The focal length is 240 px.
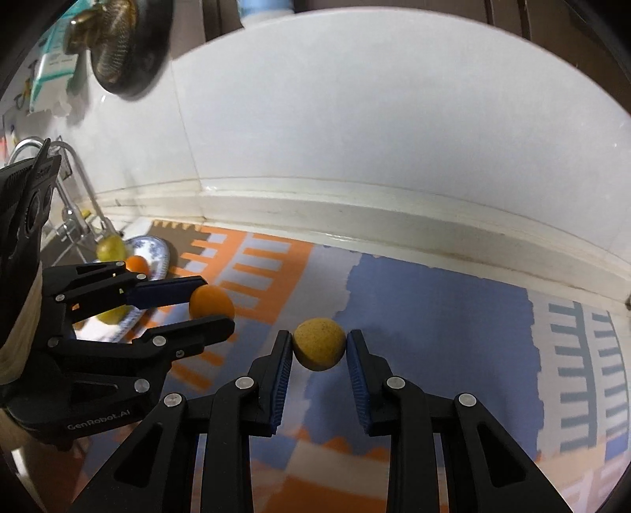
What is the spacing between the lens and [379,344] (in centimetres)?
17.6

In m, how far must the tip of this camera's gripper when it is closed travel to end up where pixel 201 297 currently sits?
0.079

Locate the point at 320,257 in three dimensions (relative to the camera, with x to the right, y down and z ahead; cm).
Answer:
(0.2, -1.4, 24.6)

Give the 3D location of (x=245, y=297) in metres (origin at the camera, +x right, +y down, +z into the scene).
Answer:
(-0.069, 0.024, 0.221)

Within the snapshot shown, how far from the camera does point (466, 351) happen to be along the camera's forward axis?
6.32 inches

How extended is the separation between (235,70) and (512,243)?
34.6 cm

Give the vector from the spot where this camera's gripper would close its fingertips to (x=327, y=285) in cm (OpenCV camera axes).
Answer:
(0.6, -2.4, 9.4)

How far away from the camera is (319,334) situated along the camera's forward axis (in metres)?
0.113

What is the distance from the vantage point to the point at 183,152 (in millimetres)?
278

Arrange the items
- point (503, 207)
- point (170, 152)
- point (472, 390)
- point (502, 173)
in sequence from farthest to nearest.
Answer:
point (170, 152)
point (503, 207)
point (502, 173)
point (472, 390)

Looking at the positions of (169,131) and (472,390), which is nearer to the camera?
(472,390)

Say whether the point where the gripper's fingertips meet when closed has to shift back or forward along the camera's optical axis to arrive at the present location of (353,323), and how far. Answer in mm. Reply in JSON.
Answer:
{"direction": "forward", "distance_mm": 64}

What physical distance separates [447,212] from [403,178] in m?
0.056

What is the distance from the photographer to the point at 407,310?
0.195 m

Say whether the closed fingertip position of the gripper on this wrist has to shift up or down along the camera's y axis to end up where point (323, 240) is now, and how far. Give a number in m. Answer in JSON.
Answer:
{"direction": "up", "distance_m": 0.071}

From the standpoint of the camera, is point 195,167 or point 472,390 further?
point 195,167

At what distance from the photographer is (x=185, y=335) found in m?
0.110

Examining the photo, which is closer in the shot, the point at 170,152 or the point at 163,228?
the point at 170,152

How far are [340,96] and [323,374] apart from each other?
235 millimetres

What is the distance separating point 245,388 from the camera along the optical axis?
0.244 ft

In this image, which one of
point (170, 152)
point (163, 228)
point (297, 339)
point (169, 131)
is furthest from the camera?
point (163, 228)

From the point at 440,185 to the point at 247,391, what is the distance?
235 millimetres

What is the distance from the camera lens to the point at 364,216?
0.816 ft

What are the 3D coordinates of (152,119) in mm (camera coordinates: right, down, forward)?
(-248, -227, 245)

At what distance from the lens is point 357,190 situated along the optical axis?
0.245m

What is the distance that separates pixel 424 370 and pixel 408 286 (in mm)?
81

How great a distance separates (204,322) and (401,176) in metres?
0.212
